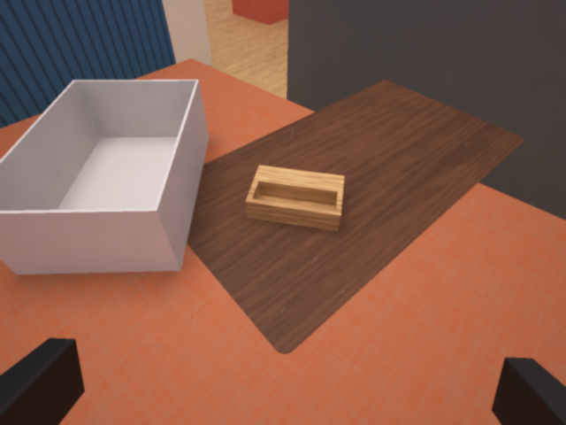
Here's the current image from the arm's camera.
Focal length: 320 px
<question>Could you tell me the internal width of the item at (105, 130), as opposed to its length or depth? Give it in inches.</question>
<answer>5.9</answer>
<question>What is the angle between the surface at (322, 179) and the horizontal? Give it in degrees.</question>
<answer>0</answer>
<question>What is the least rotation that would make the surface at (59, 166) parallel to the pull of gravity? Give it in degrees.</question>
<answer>0</answer>
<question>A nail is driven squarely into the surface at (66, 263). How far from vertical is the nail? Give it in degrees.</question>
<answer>90</answer>
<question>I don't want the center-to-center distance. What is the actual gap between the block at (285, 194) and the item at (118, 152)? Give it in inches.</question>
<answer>2.4</answer>
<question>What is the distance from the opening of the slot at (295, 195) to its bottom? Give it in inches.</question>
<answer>0.9</answer>
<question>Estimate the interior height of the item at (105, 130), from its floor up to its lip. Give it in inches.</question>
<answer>3.2</answer>
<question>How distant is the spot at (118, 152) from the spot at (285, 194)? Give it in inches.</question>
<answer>9.5</answer>
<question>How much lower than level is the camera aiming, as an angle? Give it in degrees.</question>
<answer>47</answer>
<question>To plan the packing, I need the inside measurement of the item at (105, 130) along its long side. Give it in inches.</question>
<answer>8.8</answer>
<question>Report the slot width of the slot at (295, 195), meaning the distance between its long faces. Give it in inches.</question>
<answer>1.2</answer>
